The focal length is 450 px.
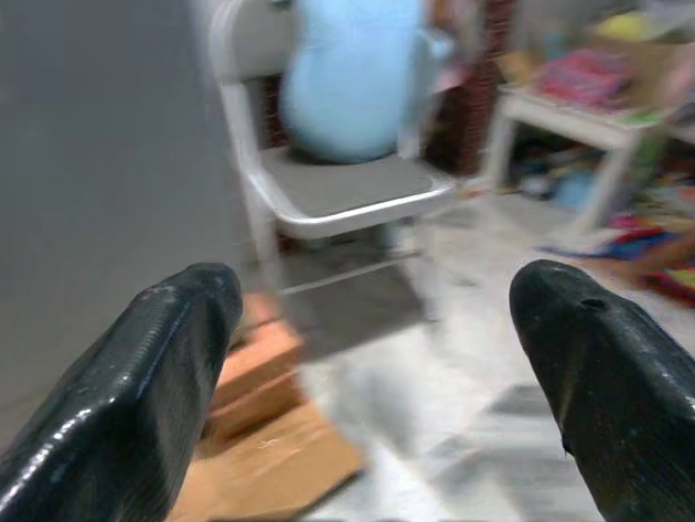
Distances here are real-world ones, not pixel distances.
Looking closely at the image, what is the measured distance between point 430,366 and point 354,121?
586 mm

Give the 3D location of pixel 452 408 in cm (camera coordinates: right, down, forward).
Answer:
(23.0, 32.3, 97.0)

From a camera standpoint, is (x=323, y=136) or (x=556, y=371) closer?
(x=556, y=371)

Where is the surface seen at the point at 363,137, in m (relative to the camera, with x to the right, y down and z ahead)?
(0.035, -0.269, 0.975)

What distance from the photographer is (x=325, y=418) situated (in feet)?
3.09

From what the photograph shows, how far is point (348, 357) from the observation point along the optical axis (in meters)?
1.07

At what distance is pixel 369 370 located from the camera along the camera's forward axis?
104.3 centimetres

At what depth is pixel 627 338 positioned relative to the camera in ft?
0.22

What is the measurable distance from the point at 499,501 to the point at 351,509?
27.8 cm

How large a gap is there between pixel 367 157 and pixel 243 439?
0.65 meters

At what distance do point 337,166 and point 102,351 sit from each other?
950 millimetres

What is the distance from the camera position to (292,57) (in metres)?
0.94

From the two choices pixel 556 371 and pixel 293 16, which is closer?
pixel 556 371

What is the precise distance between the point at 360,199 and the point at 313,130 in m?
0.19

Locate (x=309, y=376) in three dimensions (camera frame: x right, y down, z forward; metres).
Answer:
(-0.087, 0.266, 1.025)

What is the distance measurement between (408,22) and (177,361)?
1047 mm

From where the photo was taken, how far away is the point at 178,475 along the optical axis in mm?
74

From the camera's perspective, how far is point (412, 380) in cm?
102.4

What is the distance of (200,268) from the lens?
9.3 cm

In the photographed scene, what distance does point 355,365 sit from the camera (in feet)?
3.45
